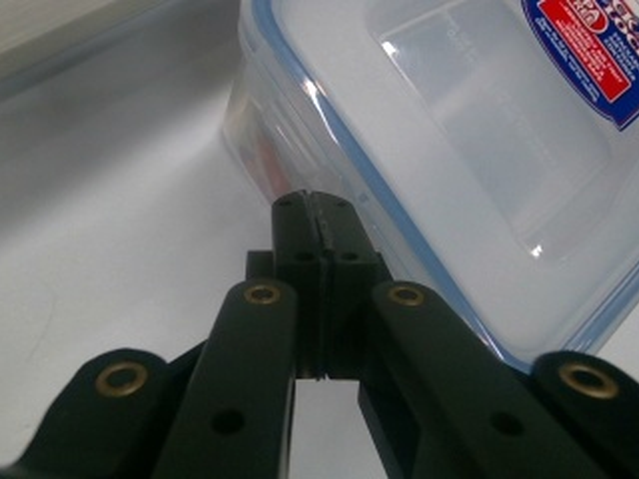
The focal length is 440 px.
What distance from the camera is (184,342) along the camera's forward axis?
0.14 m

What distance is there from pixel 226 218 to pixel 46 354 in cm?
7.0

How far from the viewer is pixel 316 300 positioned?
0.283 feet

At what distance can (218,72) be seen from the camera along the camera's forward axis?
165 mm

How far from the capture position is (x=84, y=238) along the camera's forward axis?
0.431 ft

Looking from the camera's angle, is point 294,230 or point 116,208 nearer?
point 294,230

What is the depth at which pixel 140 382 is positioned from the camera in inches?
2.32

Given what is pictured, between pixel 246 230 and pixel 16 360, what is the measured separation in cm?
8.1

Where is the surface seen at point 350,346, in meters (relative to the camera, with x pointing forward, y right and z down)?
(0.088, 0.006, 0.021)

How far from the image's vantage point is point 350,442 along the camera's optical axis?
5.80 inches

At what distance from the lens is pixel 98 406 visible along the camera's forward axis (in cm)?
5.4

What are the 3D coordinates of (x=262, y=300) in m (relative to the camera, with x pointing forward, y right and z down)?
(0.077, -0.010, 0.011)

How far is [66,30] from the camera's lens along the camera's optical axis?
13.6 cm

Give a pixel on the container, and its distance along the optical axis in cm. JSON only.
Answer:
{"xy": [474, 150], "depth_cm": 20.0}

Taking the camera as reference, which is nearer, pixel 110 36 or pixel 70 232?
pixel 70 232

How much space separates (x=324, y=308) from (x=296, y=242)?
0.051 ft
